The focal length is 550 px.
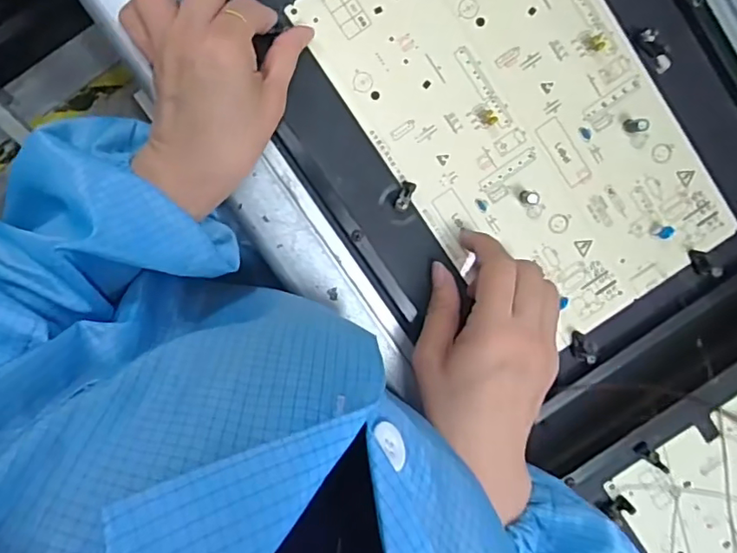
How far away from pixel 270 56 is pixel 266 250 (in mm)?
120

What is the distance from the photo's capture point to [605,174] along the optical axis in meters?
0.384

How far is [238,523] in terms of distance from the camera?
0.186 metres

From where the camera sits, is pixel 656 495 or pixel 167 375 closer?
pixel 167 375

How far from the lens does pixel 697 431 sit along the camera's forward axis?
43.4cm

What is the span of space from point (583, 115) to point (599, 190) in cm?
5.1

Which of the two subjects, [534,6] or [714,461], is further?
[714,461]

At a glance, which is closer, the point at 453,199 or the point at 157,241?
the point at 157,241

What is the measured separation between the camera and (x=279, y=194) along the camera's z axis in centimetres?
34.9

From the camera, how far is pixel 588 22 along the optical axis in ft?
1.183

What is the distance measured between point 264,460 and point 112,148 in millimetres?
220

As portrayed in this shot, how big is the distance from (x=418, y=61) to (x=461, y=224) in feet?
0.364

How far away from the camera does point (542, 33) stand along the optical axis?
1.177 ft

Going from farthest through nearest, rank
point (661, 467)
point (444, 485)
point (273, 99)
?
point (661, 467), point (273, 99), point (444, 485)

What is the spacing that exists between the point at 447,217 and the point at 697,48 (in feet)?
0.627

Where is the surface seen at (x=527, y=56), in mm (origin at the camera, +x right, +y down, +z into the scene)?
(100, -143, 360)

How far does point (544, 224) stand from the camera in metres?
0.386

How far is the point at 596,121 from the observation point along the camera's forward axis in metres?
0.376

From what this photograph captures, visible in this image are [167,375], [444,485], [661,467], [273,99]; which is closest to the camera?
[167,375]

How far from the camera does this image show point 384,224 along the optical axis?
36.9 cm

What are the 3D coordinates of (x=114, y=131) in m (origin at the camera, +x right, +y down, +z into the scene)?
(-0.158, -0.090, 0.318)

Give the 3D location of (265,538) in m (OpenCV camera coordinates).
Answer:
(-0.036, 0.086, 0.191)

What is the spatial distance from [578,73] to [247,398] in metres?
0.291
